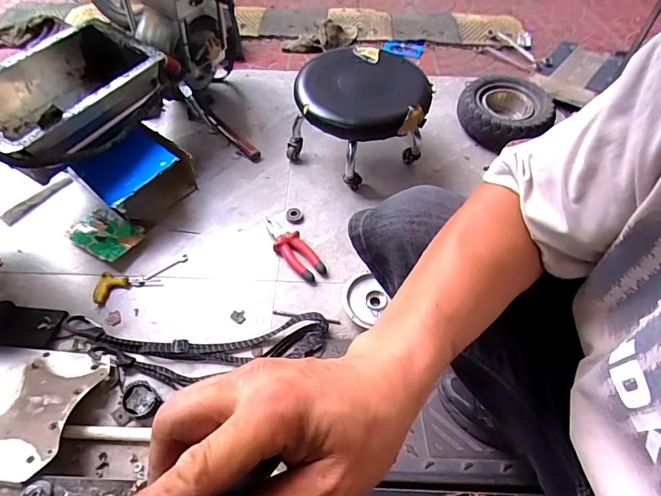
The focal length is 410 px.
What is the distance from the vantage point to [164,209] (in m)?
1.031

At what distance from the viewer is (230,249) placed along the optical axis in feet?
3.068

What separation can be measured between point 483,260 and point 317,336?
518 millimetres

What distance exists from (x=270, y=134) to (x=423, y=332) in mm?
1010

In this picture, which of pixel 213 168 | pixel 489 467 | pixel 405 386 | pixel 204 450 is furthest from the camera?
pixel 213 168

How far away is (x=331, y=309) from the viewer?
0.847 m

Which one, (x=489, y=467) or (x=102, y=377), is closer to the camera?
(x=489, y=467)

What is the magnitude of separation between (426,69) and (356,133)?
2.224 feet

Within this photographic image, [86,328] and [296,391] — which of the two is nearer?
[296,391]

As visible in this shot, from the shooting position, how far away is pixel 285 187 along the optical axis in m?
1.052

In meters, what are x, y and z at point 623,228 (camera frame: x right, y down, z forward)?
(0.197, -0.013, 0.279)

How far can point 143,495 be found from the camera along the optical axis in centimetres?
18.5

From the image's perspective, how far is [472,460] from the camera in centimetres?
63.0

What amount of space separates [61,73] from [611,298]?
1.172 m

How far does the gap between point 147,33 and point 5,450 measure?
3.161 feet

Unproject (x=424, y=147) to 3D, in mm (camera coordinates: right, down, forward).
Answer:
(258, -275, 1132)

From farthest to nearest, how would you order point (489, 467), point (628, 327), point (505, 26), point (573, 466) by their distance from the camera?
point (505, 26) > point (489, 467) > point (573, 466) > point (628, 327)

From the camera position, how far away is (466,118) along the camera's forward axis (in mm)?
1155

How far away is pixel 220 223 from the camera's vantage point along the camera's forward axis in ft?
3.227

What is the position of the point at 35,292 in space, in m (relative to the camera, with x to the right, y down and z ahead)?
(-0.615, 0.094, 0.864)

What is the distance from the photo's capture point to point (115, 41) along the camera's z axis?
992 millimetres

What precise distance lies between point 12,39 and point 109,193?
1.076 meters

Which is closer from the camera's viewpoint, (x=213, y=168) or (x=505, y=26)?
(x=213, y=168)
